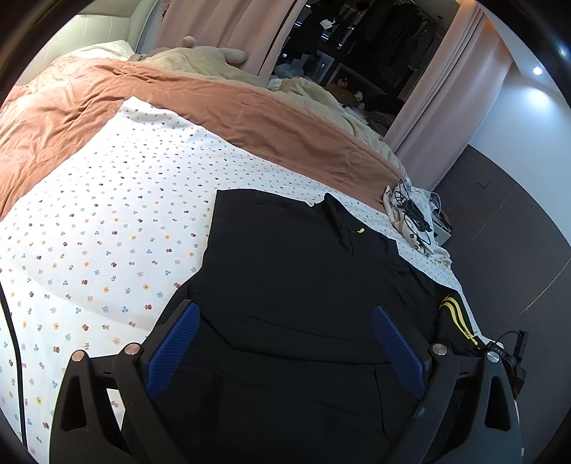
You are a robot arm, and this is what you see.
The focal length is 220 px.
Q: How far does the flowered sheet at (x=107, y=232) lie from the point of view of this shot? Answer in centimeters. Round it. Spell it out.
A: twenty-one centimetres
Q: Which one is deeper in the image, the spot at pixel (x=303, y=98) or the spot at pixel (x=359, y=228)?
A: the spot at pixel (x=303, y=98)
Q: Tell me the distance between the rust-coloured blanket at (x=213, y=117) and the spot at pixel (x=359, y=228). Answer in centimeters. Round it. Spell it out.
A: forty-five centimetres
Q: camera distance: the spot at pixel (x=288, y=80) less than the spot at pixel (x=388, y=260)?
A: no
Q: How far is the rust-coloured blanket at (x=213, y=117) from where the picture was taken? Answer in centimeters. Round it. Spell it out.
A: forty-seven centimetres
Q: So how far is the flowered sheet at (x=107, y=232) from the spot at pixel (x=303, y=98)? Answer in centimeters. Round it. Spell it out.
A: sixty-seven centimetres
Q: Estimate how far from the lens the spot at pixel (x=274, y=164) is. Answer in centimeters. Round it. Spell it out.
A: fifty-four centimetres
